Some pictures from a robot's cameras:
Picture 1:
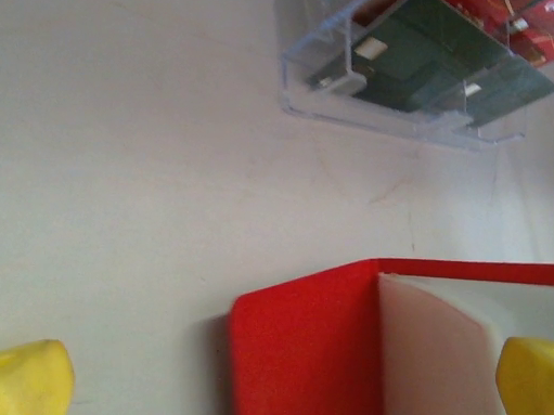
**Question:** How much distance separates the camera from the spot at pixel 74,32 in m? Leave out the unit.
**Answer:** 0.108

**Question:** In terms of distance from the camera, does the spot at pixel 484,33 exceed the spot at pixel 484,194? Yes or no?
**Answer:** no

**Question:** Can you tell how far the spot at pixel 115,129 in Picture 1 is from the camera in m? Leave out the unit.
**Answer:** 0.115

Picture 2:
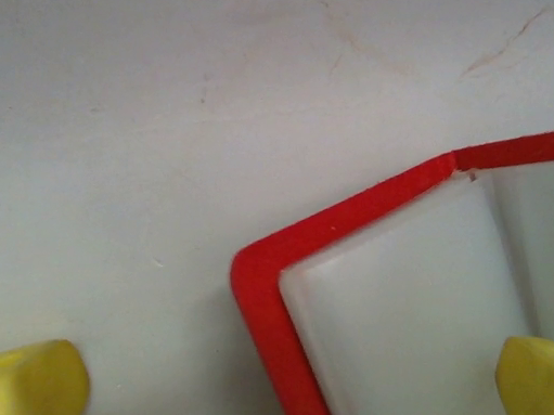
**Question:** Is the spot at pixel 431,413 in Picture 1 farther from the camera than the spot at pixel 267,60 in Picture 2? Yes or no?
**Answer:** yes

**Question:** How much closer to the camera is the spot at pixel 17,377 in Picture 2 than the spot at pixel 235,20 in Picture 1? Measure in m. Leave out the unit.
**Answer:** 0.070

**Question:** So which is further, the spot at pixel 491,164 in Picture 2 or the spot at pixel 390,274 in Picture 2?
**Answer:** spot at pixel 491,164 in Picture 2

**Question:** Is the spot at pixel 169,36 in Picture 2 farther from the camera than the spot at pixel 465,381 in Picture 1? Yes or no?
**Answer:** no

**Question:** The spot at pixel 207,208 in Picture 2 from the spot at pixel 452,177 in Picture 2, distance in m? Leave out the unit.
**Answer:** 0.062

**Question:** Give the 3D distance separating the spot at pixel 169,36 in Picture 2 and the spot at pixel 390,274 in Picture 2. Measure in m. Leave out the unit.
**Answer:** 0.072

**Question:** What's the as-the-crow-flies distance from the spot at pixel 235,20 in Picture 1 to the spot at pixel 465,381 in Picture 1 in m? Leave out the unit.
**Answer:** 0.136

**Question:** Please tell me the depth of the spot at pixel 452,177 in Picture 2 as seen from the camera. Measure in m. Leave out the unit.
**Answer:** 0.107

